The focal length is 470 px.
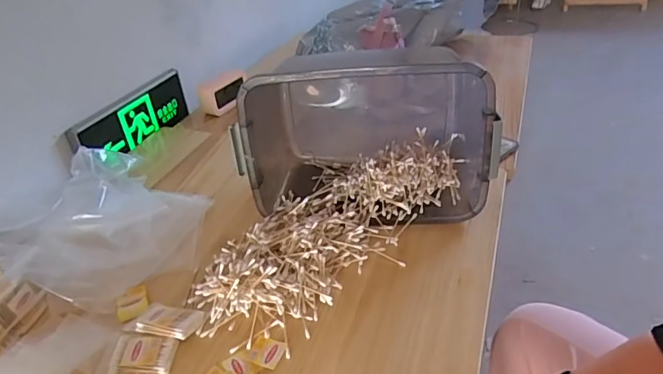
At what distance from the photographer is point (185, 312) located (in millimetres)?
622

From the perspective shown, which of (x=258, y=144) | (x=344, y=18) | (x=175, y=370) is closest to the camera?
(x=175, y=370)

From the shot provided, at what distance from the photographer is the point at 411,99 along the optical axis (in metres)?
1.034

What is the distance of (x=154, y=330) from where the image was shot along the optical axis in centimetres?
60.1

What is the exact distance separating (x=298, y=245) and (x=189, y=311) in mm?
173

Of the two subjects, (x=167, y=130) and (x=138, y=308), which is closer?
(x=138, y=308)

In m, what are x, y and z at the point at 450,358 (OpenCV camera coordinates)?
(0.145, 0.209, 0.579)

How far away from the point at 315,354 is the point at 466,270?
25.7 centimetres

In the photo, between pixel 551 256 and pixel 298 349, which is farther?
pixel 551 256

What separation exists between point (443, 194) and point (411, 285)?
18.4 centimetres

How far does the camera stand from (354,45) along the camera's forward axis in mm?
1295

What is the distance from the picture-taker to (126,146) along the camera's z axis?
1.040 metres

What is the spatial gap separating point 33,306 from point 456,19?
1.133 m

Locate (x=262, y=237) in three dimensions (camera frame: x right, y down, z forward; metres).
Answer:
(-0.102, 0.074, 0.704)

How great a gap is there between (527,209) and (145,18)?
1.332m

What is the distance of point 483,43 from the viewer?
1454 mm

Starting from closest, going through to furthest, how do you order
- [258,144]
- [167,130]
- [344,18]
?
[258,144] < [167,130] < [344,18]

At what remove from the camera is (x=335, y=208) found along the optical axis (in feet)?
2.525

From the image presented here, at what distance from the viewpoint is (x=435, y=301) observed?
65.1 centimetres

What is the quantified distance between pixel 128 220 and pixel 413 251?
0.462m

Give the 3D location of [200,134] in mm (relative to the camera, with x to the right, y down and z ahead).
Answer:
(-313, -124, 1128)

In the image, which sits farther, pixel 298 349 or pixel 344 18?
pixel 344 18

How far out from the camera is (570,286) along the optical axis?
1.370 metres
